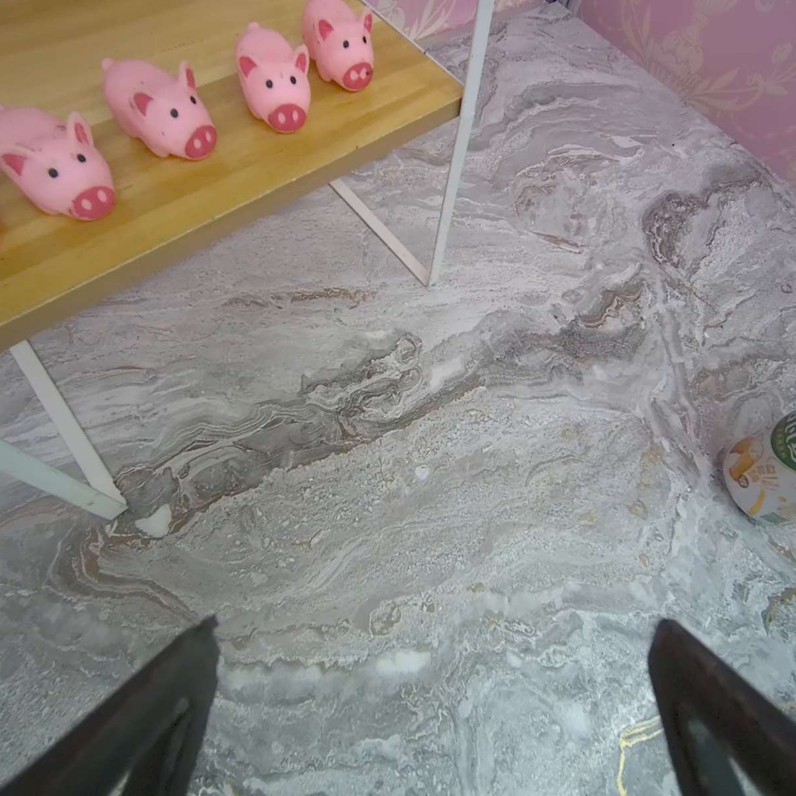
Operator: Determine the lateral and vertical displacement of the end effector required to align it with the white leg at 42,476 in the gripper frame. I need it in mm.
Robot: left 193 mm, then down 47 mm
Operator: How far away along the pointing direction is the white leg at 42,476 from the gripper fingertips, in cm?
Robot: 11.7 cm
